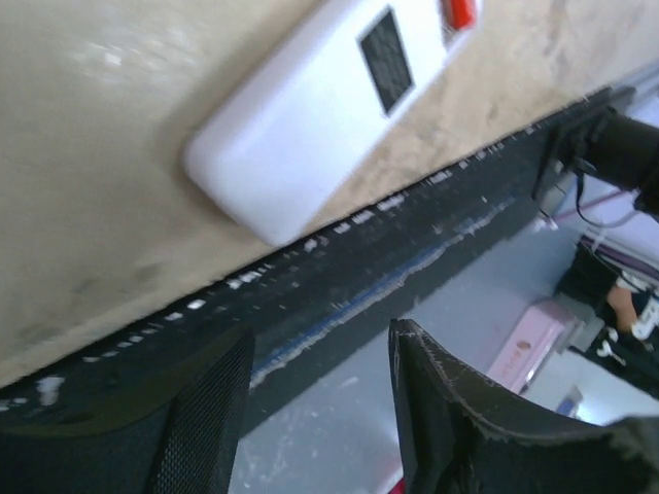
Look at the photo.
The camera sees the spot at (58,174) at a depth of 11.4 cm.
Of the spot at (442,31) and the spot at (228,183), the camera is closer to the spot at (228,183).
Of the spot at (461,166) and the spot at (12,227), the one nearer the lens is the spot at (12,227).
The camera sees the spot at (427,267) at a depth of 31.0 cm.
